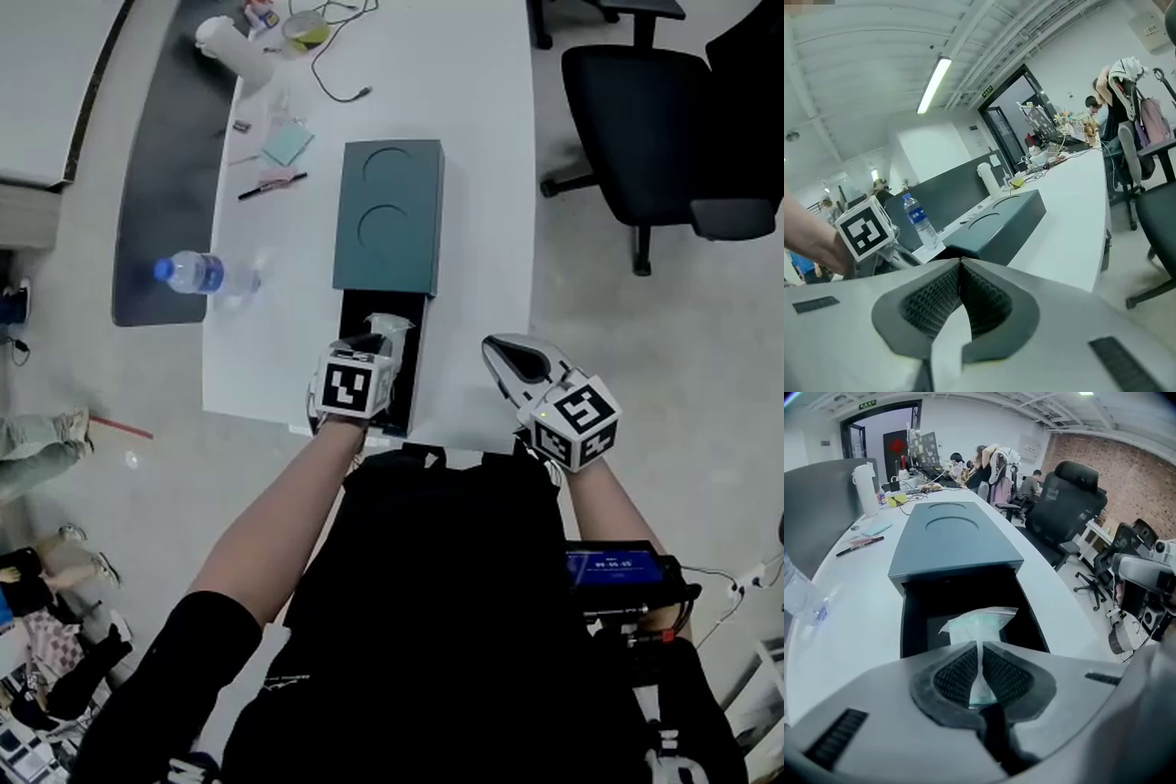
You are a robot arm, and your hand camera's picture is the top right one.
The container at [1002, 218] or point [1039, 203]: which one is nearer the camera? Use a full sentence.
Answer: Between the container at [1002, 218] and point [1039, 203], the one closer to the camera is the container at [1002, 218].
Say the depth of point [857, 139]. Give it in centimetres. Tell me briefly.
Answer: The distance from the camera to point [857, 139] is 217.4 cm.
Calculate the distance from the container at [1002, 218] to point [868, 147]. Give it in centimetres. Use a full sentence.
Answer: A straight line from the container at [1002, 218] to point [868, 147] would be 389.9 cm long.
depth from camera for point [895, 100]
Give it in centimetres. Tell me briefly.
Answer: The z-distance from the camera to point [895, 100] is 194.8 cm.
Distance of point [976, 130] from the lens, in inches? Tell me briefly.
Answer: Point [976, 130] lies at roughly 146.0 in from the camera.
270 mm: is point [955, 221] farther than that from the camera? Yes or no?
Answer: Yes.
